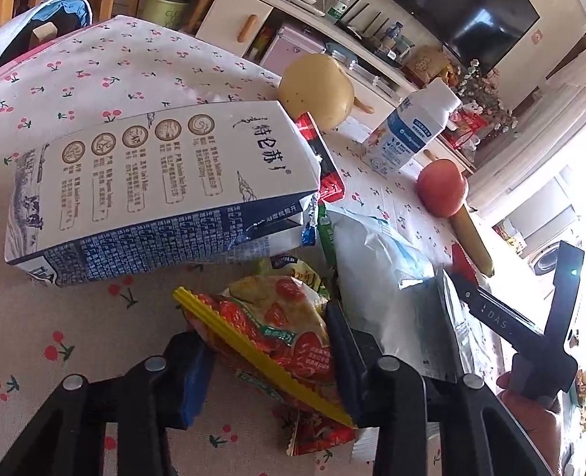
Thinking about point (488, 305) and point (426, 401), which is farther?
point (488, 305)

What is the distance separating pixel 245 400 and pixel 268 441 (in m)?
0.02

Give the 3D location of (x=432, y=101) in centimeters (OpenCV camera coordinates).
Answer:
(15.1, -14.4, 26.1)

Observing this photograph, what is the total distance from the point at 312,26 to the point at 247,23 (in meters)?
0.28

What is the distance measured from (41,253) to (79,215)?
21mm

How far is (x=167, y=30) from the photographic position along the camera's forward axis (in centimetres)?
27.7

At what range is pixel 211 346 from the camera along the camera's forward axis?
0.09 m

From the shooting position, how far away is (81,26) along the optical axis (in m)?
0.26

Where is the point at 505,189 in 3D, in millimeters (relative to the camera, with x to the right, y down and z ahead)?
(1322, -293, 1434)

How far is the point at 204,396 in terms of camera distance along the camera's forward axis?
0.261 feet

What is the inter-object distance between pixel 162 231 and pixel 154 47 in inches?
10.79

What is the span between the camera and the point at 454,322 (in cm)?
12.7

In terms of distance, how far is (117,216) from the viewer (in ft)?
0.28

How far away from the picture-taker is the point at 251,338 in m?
0.09

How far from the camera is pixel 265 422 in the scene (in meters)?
0.12

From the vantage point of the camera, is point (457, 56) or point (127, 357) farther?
point (457, 56)

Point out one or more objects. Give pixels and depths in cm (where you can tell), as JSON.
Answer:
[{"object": "yellow-edged snack packet", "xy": [278, 329], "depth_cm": 9.6}, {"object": "worktop", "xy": [17, 352]}, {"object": "crumpled silver bag", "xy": [391, 286], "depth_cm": 13.8}, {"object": "flattened milk carton", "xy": [154, 182], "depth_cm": 9.5}]

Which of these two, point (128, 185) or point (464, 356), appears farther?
point (464, 356)
